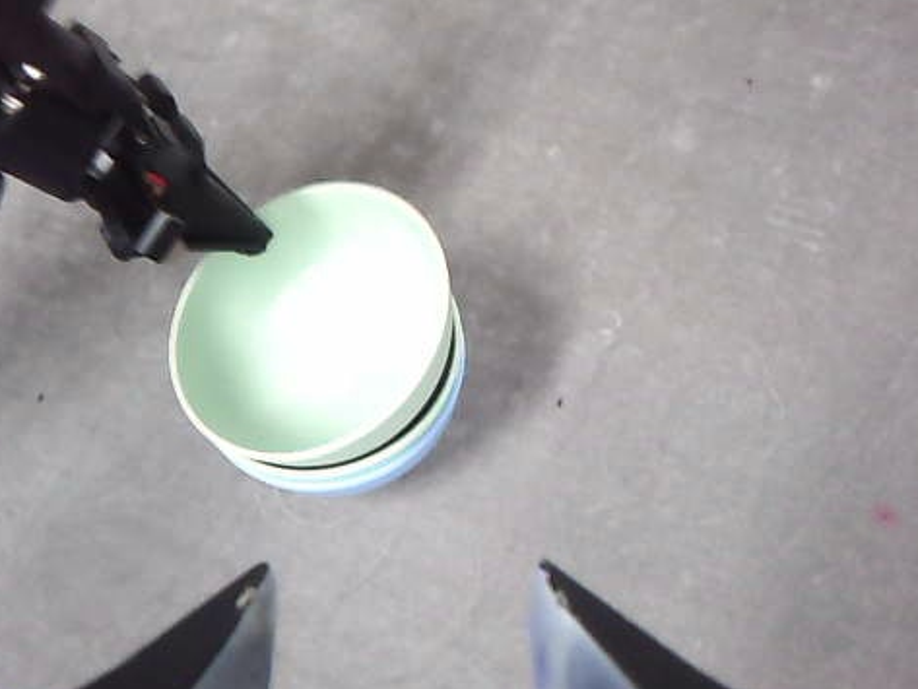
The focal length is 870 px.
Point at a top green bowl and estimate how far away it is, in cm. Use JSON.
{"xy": [309, 342], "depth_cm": 43.6}
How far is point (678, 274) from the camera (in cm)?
47.8
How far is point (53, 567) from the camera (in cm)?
46.9
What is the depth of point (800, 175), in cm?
49.2
